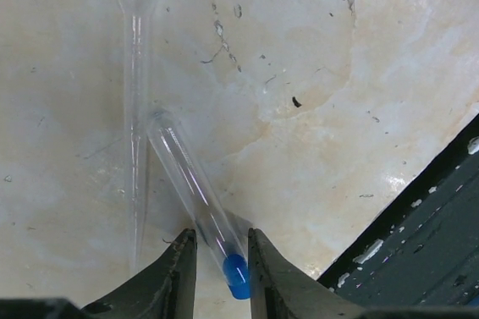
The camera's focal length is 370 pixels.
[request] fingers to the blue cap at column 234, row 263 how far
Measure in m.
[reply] 0.013 metres
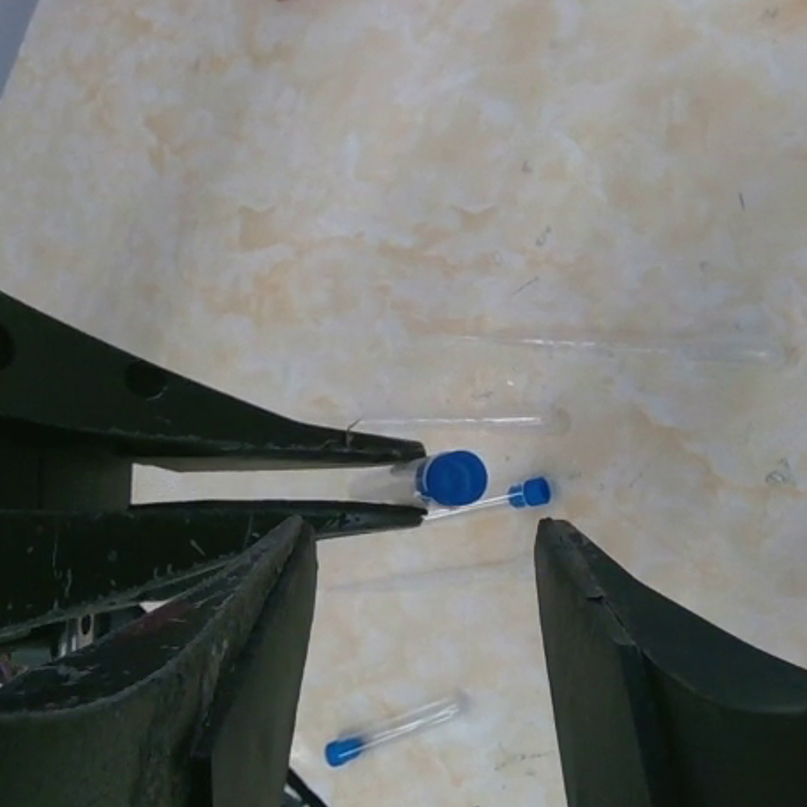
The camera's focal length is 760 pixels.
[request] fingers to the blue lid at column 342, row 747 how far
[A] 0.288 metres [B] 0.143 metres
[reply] [A] 0.288 metres
